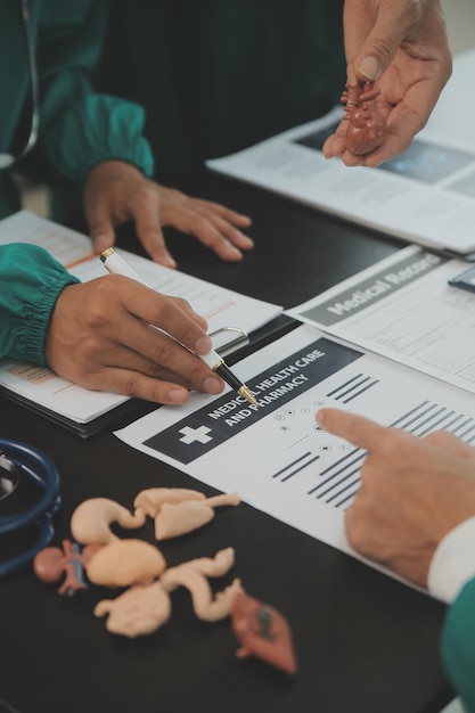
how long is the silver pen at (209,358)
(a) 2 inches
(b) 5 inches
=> (b) 5 inches
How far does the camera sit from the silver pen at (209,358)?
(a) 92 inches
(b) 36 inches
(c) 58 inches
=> (b) 36 inches
